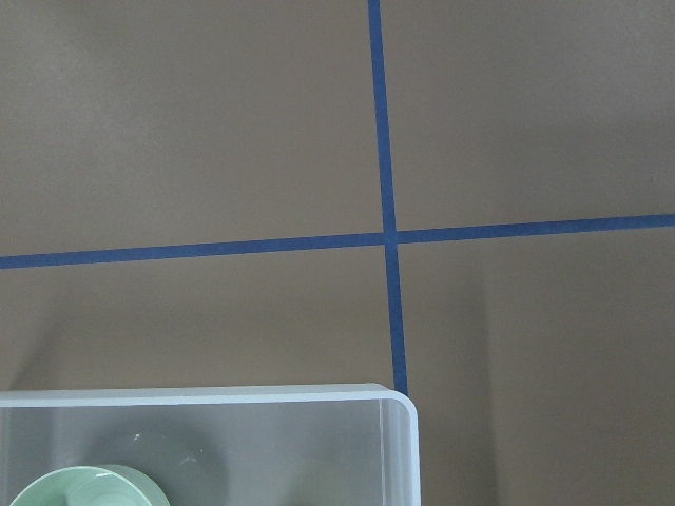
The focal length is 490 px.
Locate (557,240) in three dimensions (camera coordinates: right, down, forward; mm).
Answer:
(169, -12, 378)

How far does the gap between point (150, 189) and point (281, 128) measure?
117 mm

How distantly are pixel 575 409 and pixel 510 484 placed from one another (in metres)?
0.073

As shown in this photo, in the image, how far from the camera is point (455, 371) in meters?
0.369

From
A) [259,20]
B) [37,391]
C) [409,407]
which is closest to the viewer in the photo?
[409,407]

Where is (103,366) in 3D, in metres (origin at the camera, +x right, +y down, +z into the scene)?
(-0.183, 0.086, 0.382)

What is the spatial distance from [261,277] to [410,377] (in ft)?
0.454

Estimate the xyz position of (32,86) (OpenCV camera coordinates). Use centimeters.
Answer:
(-25.9, -14.3, 41.3)

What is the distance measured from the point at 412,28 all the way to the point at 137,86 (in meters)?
0.233

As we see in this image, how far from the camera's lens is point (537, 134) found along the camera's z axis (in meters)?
0.389

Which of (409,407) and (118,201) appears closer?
(409,407)

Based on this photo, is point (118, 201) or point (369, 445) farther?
point (118, 201)

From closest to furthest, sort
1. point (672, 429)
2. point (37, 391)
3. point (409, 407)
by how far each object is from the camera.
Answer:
point (409, 407), point (672, 429), point (37, 391)

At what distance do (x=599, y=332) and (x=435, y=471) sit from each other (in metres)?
0.161

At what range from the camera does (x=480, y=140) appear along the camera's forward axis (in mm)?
390

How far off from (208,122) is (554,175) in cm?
28.0

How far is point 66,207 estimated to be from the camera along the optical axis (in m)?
0.399

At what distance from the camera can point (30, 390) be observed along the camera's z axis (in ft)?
1.259

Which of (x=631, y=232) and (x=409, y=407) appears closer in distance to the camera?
(x=409, y=407)

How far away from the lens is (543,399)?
364 mm

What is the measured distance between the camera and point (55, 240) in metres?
0.396

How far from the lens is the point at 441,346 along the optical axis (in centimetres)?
37.2

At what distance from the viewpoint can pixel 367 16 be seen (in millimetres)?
407
